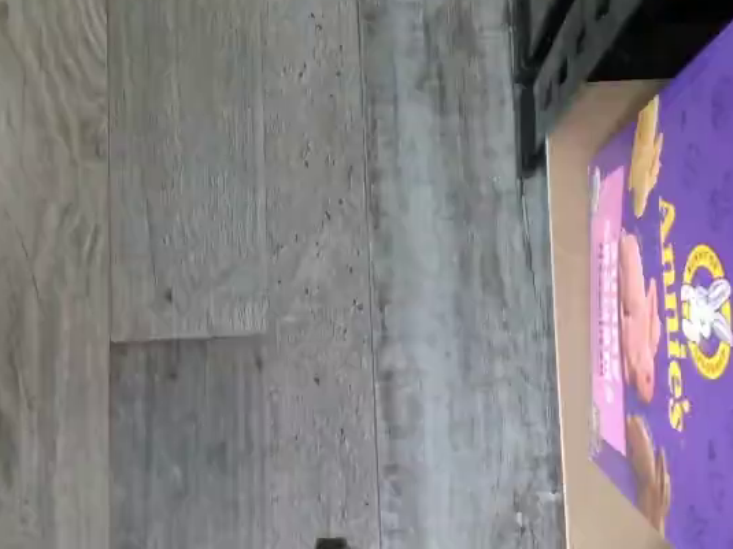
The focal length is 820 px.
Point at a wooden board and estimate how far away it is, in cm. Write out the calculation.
Pixel: (466, 412)
Opposite edges: (370, 223), (523, 216)
Apparent size = √((523 - 370)² + (223 - 216)²) = 153 px
True size ≈ 8.5 cm
Distance = focal length × true size / apparent size = 820 × 8.5 / 153 = 45.6 cm
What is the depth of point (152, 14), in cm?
47.1
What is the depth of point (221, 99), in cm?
46.6
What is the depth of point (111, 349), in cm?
45.0
